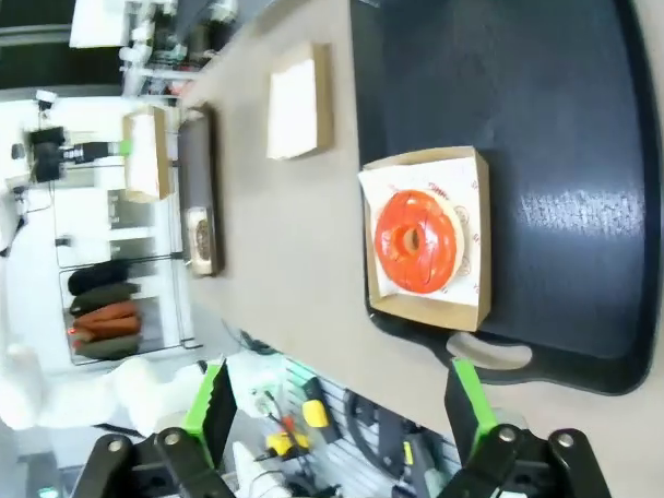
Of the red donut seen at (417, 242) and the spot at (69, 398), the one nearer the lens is the red donut seen at (417, 242).
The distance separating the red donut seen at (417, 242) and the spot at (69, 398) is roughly 0.82 m.
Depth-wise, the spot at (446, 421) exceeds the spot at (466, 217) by 0.07 m.
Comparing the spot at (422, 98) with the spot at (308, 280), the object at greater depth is the spot at (308, 280).
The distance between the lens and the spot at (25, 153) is 0.46 m.
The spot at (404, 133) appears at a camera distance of 0.38 m.
